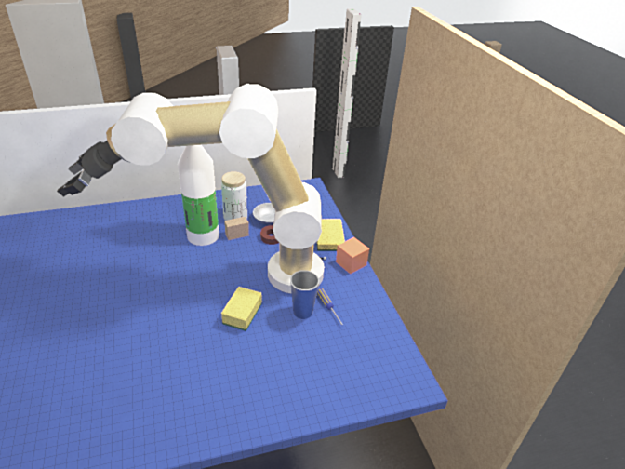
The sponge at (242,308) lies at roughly 3.7 ft from the camera.
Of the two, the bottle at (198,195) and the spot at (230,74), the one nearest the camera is the bottle at (198,195).
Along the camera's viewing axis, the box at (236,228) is 4.5 ft out.
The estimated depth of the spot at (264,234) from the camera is 4.5 ft.
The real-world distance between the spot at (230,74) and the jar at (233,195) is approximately 4.1 ft.
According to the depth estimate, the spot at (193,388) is 3.3 ft from the camera.
